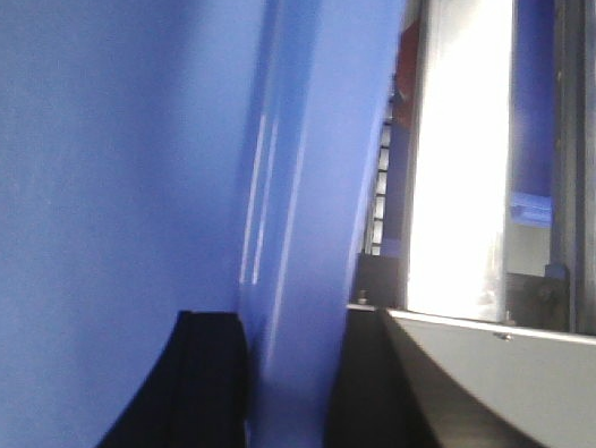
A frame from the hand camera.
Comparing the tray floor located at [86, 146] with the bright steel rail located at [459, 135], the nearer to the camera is the tray floor.
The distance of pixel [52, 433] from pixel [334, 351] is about 12.8cm.
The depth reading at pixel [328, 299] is 9.1cm.
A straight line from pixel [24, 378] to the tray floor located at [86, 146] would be 7.5cm long.
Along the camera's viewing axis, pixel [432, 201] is 22.4cm out.
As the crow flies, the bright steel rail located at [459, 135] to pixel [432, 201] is 2.9cm.
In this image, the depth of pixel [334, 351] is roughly 9.2cm.
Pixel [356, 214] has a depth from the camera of 9.1cm.
